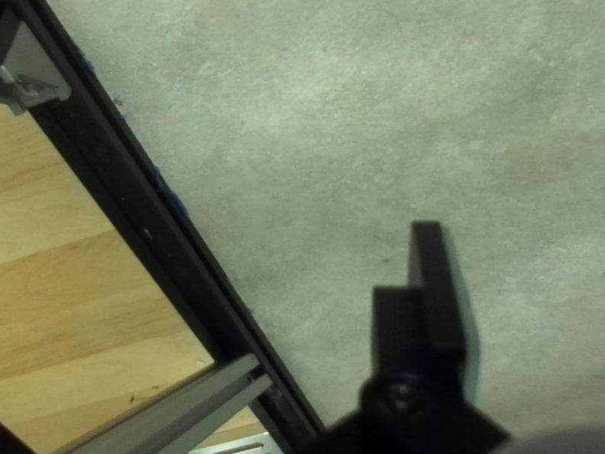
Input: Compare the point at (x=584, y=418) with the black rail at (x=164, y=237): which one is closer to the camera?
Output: The black rail at (x=164, y=237).
